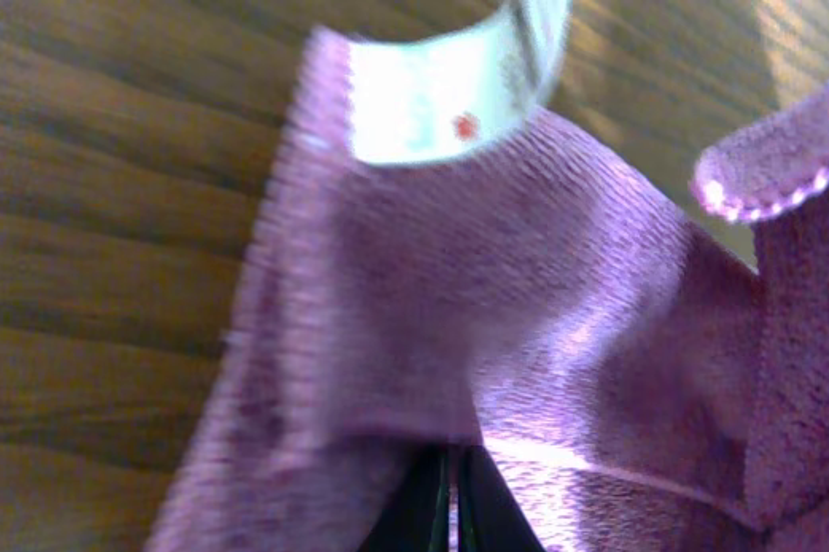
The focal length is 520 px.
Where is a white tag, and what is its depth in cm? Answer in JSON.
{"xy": [451, 89], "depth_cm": 8.8}
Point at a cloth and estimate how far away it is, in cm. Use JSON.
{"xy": [489, 303], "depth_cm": 9.9}
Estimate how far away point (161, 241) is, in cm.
7.0
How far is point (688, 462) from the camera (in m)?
0.127
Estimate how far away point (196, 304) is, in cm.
7.4
